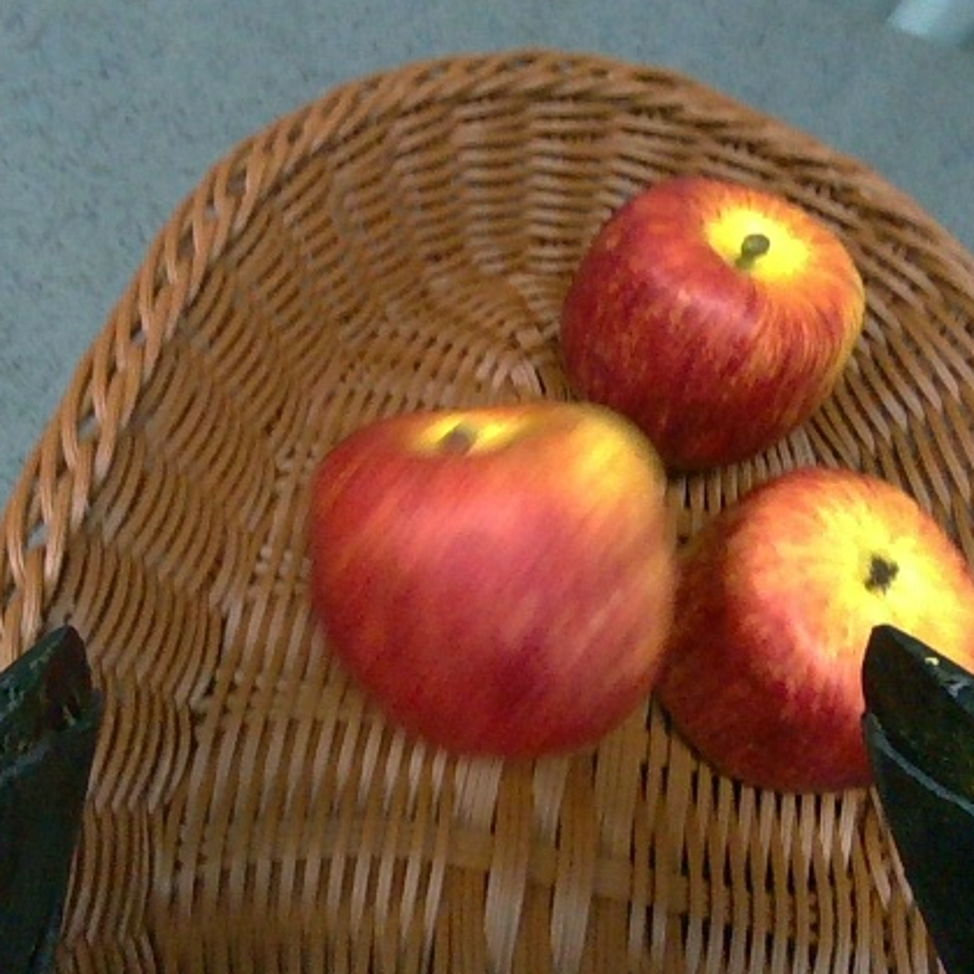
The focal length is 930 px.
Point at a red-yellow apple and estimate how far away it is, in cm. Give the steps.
Position in the image: (824, 554)
Edge pixels: (684, 738), (940, 530)
Apparent size = sqrt((940 - 684)**2 + (738 - 530)**2) = 330 px
Actual size ~ 7.3 cm
Depth = focal length * actual size / apparent size = 930 * 7.3 / 330 = 20.6 cm
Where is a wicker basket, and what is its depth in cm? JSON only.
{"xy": [368, 263], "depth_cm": 27.3}
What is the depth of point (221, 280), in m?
0.223
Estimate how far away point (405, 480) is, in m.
0.180
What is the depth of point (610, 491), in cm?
17.2
